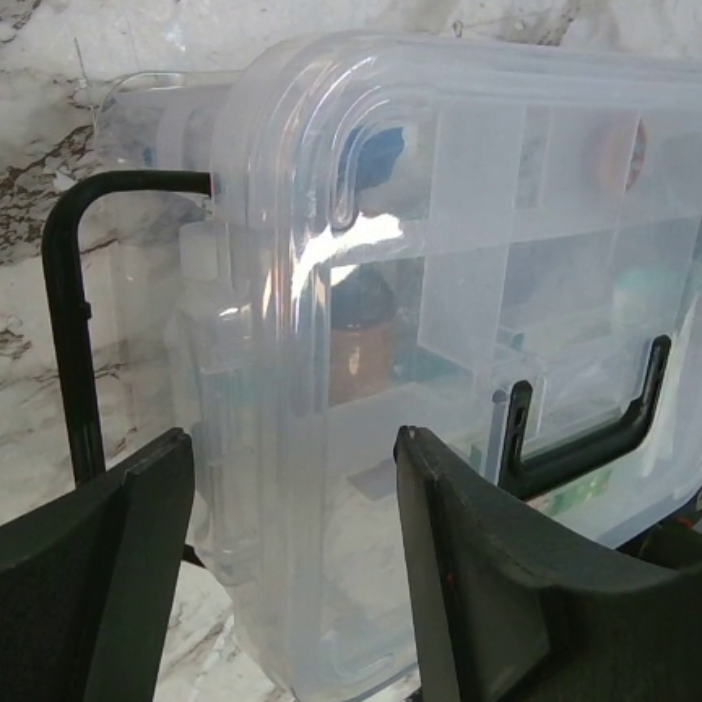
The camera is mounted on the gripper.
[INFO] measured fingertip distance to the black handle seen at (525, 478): 8.0 cm
